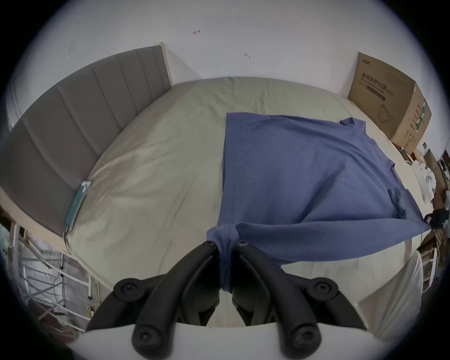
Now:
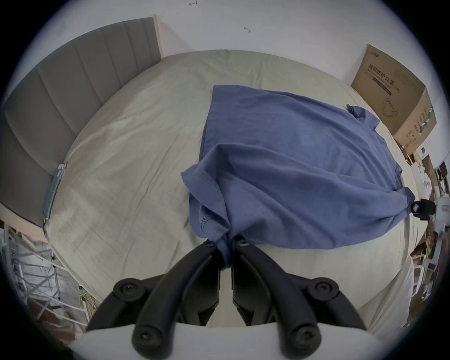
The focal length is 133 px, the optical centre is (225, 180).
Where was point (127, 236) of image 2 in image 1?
[163, 243]
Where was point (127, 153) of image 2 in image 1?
[158, 177]
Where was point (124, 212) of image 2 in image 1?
[160, 224]
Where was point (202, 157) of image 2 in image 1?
[224, 182]
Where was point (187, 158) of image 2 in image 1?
[212, 184]
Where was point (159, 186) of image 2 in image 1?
[190, 204]
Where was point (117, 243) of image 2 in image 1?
[153, 250]
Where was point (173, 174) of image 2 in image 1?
[201, 196]
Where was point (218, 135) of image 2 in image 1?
[233, 163]
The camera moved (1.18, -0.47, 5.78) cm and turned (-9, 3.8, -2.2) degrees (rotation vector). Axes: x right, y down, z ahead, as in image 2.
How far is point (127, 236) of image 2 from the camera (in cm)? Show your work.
Same point in image 1: (163, 243)
Lens distortion: too large to triangulate
Depth by eye ≈ 13.0 cm
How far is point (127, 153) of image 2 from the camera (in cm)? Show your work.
Same point in image 1: (158, 177)
Lens distortion: too large to triangulate
Depth by eye ≈ 19.0 cm
